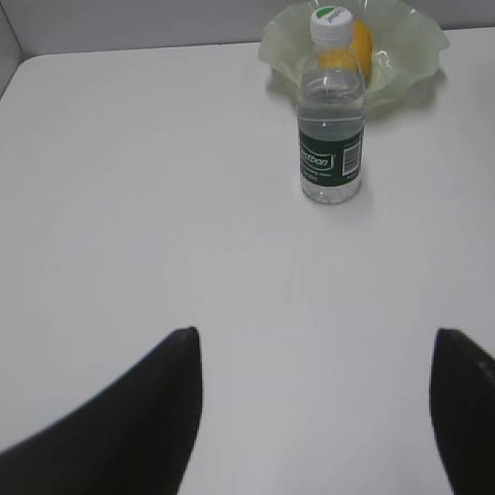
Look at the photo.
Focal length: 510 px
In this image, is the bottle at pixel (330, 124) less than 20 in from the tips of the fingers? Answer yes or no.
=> yes
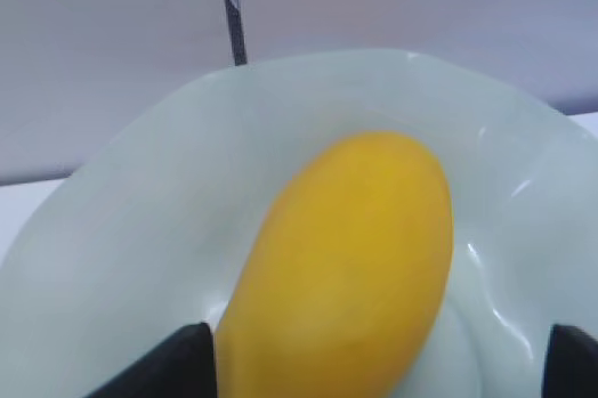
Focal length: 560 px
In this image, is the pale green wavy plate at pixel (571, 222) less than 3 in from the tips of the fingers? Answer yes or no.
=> no
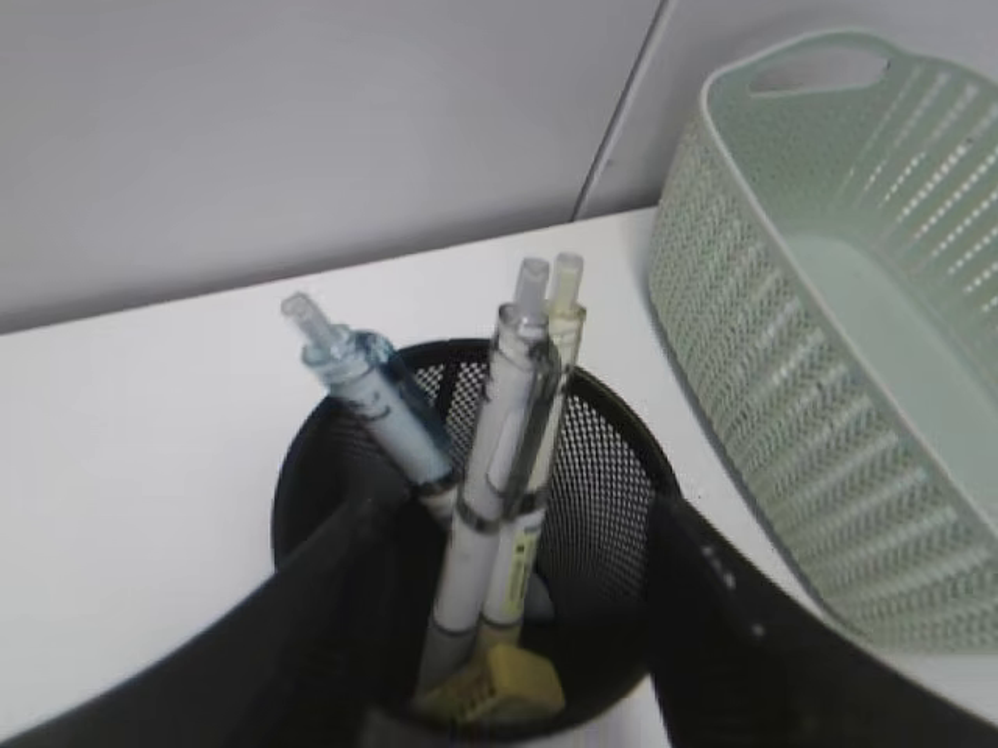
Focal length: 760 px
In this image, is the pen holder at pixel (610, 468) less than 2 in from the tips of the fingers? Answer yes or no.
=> no
